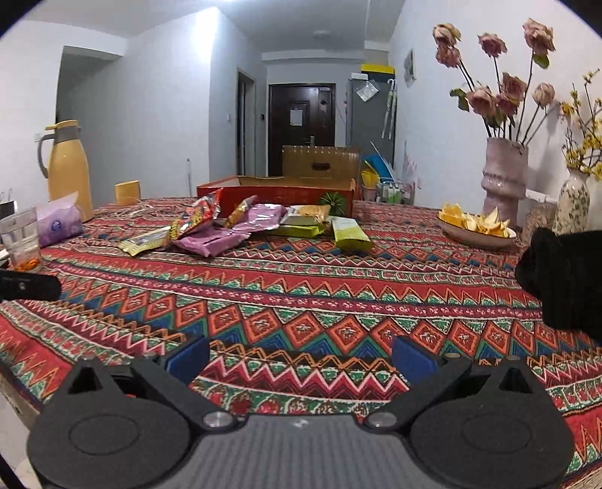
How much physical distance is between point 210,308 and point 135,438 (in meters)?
0.222

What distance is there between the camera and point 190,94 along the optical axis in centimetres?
242.1

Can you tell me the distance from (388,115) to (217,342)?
323.6 centimetres

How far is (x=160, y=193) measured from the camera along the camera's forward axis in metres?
2.939

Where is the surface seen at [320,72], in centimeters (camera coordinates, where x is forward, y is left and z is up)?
(394.6, -30.3, 345.5)

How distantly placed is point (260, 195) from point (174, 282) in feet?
0.953

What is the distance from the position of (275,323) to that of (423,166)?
1919 millimetres

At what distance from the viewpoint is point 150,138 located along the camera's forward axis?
8.755 ft

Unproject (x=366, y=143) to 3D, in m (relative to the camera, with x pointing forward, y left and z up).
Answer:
(2.879, -0.722, 1.448)

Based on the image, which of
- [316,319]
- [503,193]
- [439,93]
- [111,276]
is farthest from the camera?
[439,93]

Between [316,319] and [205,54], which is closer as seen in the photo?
[316,319]

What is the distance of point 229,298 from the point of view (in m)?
0.276

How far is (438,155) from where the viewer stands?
141.1 centimetres

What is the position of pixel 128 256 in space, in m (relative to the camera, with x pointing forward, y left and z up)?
(0.372, 0.269, 0.023)

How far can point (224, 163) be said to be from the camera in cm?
313.9

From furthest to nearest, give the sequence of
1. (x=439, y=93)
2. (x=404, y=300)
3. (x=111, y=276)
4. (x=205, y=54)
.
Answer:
1. (x=205, y=54)
2. (x=439, y=93)
3. (x=111, y=276)
4. (x=404, y=300)

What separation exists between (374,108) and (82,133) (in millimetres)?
3951

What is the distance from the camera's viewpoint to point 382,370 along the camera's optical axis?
0.606 ft

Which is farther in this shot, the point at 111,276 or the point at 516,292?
the point at 111,276

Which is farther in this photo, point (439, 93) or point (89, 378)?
point (439, 93)

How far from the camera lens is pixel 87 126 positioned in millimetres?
2644

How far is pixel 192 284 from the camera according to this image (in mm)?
301

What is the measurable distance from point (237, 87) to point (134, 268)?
147.06 inches
